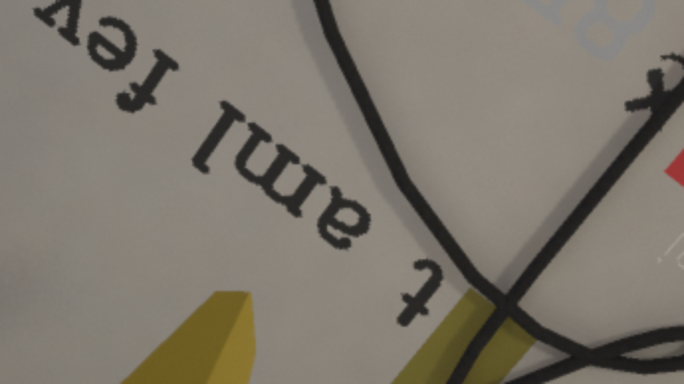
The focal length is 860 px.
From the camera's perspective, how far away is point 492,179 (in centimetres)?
23.2

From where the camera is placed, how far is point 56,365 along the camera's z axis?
276mm

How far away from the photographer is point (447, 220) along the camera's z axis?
23.8 centimetres

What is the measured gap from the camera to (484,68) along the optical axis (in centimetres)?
22.7

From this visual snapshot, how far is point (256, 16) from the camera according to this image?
0.782ft

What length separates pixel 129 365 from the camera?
27.0 centimetres

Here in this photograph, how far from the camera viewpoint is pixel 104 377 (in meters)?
0.273

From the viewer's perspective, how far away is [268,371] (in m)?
0.260

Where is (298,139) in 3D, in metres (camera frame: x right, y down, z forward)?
(-0.012, -0.015, 0.243)

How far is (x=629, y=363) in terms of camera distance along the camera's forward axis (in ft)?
0.755
